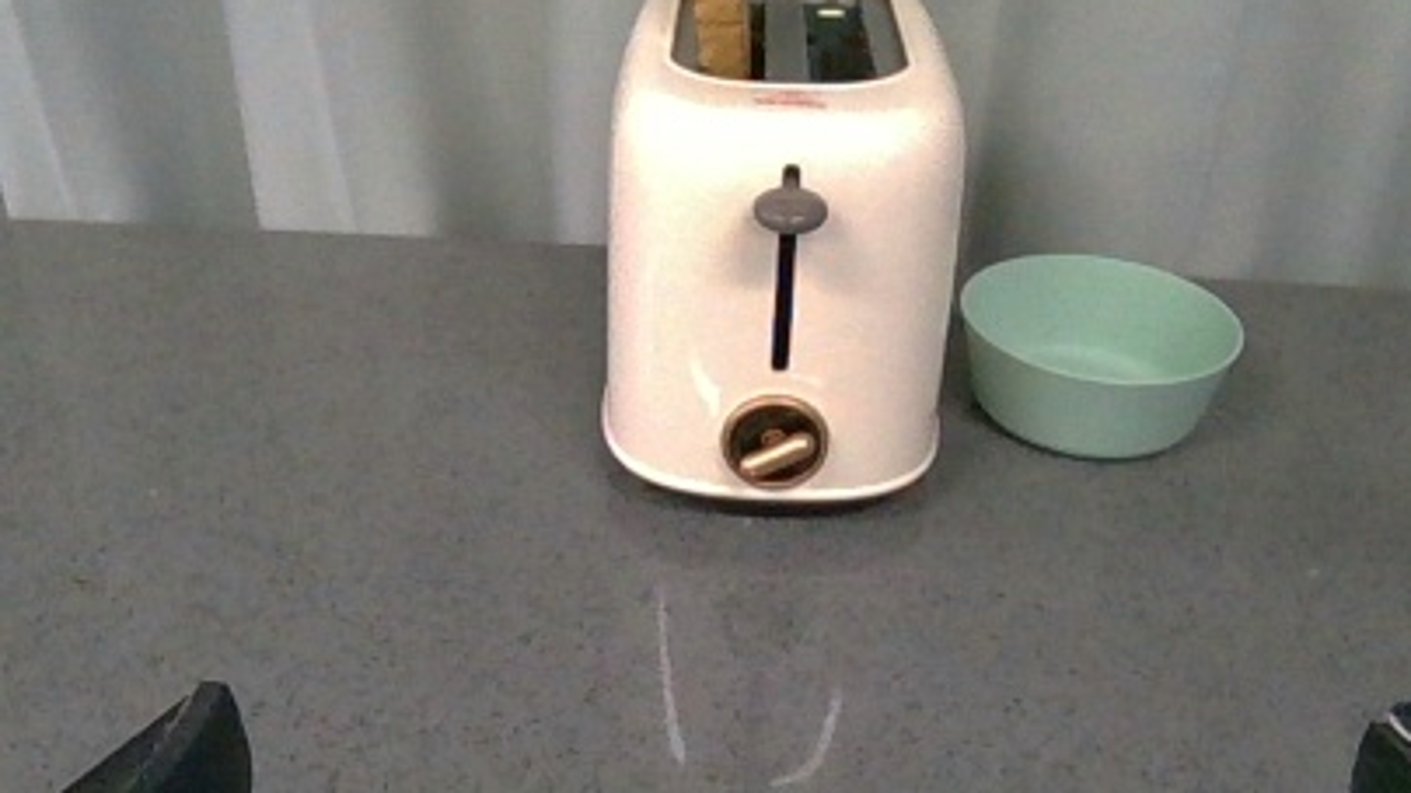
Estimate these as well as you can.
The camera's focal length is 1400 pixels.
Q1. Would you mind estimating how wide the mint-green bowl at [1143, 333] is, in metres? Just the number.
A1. 0.112

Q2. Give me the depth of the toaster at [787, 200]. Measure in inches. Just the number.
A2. 18.1

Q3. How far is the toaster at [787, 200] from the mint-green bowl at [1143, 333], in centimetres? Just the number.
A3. 26.6

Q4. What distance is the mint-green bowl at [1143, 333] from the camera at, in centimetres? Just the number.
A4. 65.1

